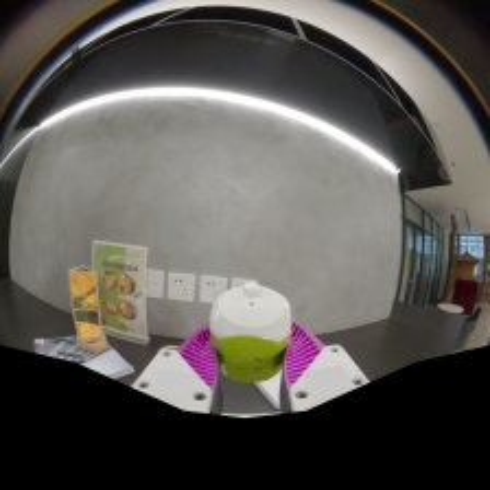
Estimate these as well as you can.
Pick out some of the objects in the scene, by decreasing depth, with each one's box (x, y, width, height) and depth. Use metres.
- white wall socket: [199, 276, 29, 28], 0.592 m
- white wall socket: [168, 273, 27, 29], 0.567 m
- white wall socket: [147, 269, 17, 31], 0.547 m
- brochure: [92, 241, 57, 105], 0.479 m
- brochure: [254, 370, 28, 39], 0.340 m

